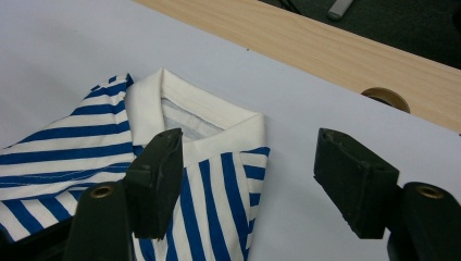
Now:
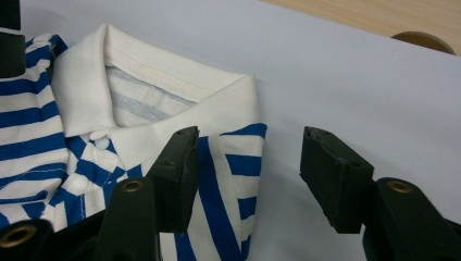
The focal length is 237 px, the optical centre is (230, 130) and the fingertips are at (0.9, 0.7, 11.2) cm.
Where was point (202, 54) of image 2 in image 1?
[228, 94]
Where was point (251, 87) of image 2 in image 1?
[261, 122]
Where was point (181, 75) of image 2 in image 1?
[213, 109]
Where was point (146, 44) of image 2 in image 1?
[189, 84]
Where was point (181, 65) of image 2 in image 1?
[214, 102]
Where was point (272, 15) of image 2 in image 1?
[280, 70]
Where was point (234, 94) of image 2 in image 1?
[250, 125]
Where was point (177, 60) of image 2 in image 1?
[211, 98]
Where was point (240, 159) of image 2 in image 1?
[252, 169]
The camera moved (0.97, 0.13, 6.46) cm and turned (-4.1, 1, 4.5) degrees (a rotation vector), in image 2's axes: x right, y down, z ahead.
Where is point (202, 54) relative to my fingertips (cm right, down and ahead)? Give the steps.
Match in image 1: (228, 94)
Lens distortion: small
With the camera's turn undone = (228, 94) rotated by (4.1, -1, -4.5) degrees = (220, 77)
Parallax in y = 77 - 54 = 23 px
Pixels from centre = 77 - 130 = -53 px
Depth = (focal length · move down - pixels from centre · move ahead) / parallax = (237 · 0.13 - (-53) · 6.46) / 23 = (30.81 - (-342.38)) / 23 = 373.19 / 23 = 16.2 cm
Right of the camera = (x - centre x) · depth / focal length = (202 - 230) · 16.2 / 237 = -1.9 cm
Down from the camera = (y - centre y) · depth / focal length = (54 - 130) · 16.2 / 237 = -5.2 cm
Offset = (right, down, depth) - fingertips = (-1.9, -5.2, 16.2) - (0.9, 0.7, 11.2) = (-2.8, -5.9, 5.0) cm
Between the fingers? no
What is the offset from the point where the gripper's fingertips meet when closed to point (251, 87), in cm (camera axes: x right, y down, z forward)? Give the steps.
Match in image 1: (261, 122)
Lens distortion: small
With the camera's turn undone = (261, 122) rotated by (4.1, -1, -4.5) degrees = (256, 103)
Parallax in y = 103 - 87 = 16 px
Pixels from centre = 103 - 130 = -27 px
Depth = (focal length · move down - pixels from centre · move ahead) / parallax = (237 · 0.13 - (-27) · 6.46) / 16 = (30.81 - (-174.42)) / 16 = 205.23 / 16 = 12.8 cm
Right of the camera = (x - centre x) · depth / focal length = (251 - 230) · 12.8 / 237 = 1.1 cm
Down from the camera = (y - centre y) · depth / focal length = (87 - 130) · 12.8 / 237 = -2.3 cm
Offset = (right, down, depth) - fingertips = (1.1, -2.3, 12.8) - (0.9, 0.7, 11.2) = (0.2, -3.0, 1.6) cm
Between the fingers? no
